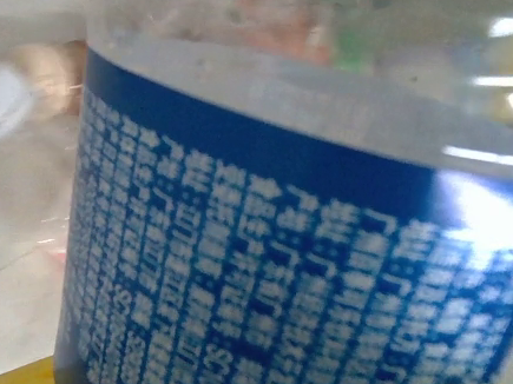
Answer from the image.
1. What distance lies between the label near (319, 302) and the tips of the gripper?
53 mm
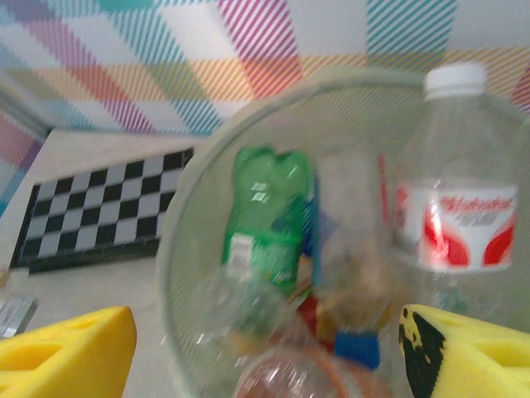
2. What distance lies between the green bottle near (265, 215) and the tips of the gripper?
145 mm
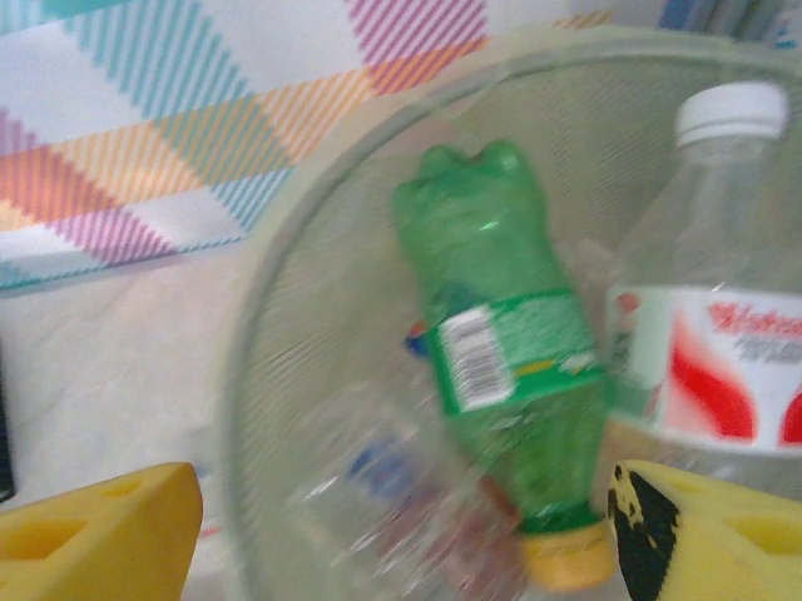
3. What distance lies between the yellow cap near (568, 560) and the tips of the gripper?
100 mm
